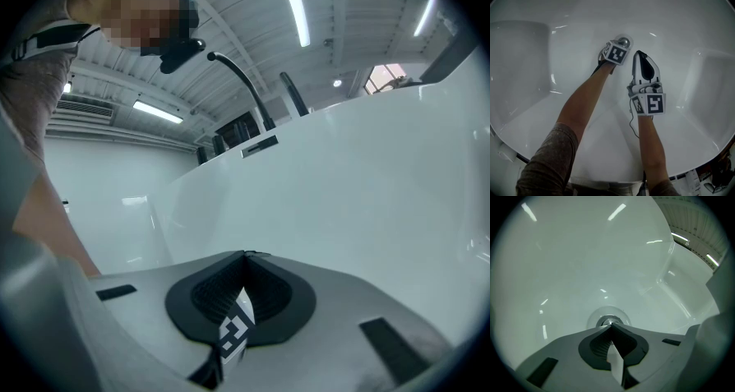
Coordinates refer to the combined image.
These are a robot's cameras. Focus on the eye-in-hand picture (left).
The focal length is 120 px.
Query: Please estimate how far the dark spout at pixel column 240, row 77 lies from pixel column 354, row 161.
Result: Around 42.4 cm.
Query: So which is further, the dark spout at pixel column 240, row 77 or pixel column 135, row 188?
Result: Pixel column 135, row 188.
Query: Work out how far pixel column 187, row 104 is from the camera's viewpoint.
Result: Around 218.4 cm.
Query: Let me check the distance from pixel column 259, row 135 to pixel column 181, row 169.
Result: Around 400.3 cm.
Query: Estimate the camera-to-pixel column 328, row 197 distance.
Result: Around 25.5 cm.
